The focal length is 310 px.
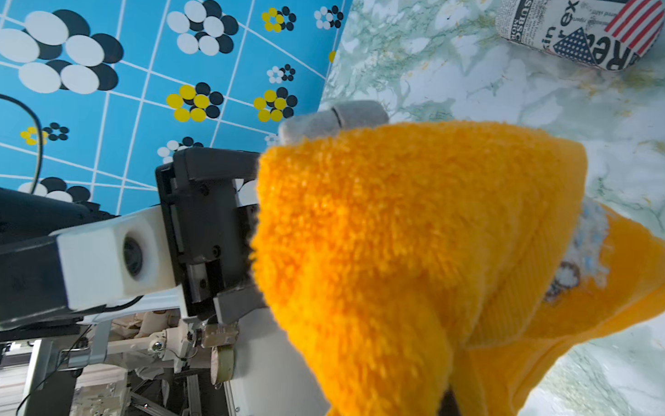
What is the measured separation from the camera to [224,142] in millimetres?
757

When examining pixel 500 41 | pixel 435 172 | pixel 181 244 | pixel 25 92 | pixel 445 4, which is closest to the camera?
pixel 435 172

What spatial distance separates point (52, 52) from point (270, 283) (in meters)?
0.73

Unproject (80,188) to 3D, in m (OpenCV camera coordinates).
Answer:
(-0.486, -0.040, 0.705)

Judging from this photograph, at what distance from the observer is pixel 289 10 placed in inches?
26.07

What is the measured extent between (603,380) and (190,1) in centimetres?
78.7

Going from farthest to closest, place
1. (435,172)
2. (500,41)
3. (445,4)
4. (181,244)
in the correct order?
1. (445,4)
2. (500,41)
3. (181,244)
4. (435,172)

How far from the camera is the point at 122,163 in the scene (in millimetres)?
706

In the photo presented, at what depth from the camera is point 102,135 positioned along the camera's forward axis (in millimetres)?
669

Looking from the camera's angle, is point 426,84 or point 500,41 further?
point 426,84

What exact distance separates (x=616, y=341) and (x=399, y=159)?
0.951 feet

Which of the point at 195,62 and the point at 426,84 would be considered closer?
the point at 426,84

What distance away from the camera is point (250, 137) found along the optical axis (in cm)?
77.2

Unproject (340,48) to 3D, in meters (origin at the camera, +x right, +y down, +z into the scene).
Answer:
(0.022, -0.319, 0.638)

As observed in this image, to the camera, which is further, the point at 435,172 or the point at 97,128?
the point at 97,128

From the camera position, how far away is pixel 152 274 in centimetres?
16.6

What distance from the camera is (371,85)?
53.2cm

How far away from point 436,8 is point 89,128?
661 millimetres

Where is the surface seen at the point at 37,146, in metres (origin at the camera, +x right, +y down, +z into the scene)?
(-0.507, -0.105, 0.638)

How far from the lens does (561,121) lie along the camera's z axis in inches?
10.27

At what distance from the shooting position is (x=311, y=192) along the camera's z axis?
0.06 metres

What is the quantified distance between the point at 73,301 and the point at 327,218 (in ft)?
0.47

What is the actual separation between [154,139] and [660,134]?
80.4 cm
